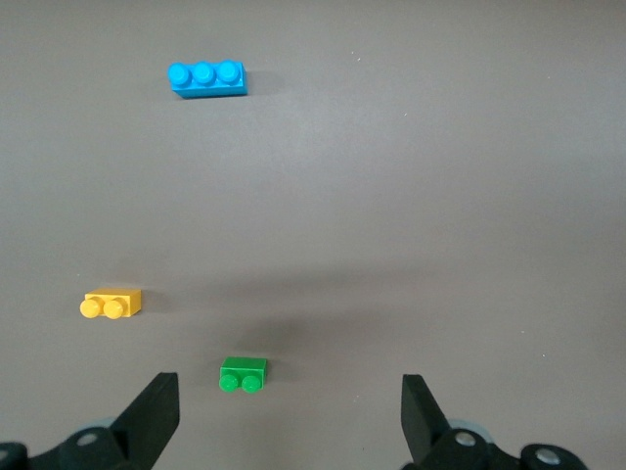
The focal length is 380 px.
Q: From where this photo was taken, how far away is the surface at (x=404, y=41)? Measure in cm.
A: 53.1 cm.
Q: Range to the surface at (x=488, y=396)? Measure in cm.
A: 60.3 cm.
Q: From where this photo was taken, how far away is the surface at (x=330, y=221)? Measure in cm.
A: 56.0 cm.
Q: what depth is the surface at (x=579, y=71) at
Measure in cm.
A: 54.3 cm.
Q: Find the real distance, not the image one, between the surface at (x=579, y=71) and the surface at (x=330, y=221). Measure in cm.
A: 42.0 cm.
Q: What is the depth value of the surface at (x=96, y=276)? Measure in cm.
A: 56.0 cm.
